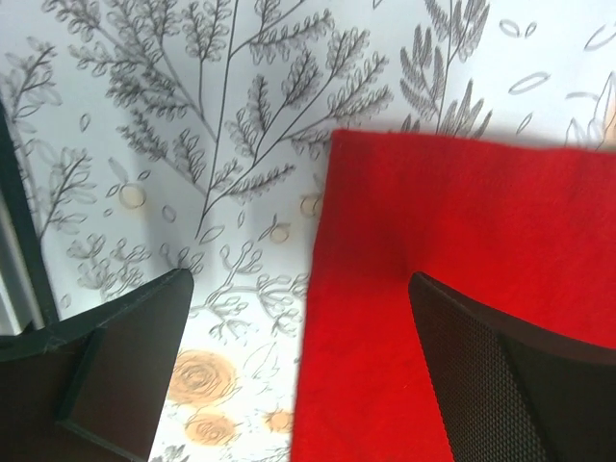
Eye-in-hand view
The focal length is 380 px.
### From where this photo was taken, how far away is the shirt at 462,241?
0.151 meters from the camera.

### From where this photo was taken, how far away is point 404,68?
0.120 meters from the camera.

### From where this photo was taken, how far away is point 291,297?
0.161 meters from the camera.

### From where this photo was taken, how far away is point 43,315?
0.158 meters from the camera.

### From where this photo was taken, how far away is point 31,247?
0.140 meters from the camera.

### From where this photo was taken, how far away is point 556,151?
0.136 meters from the camera.

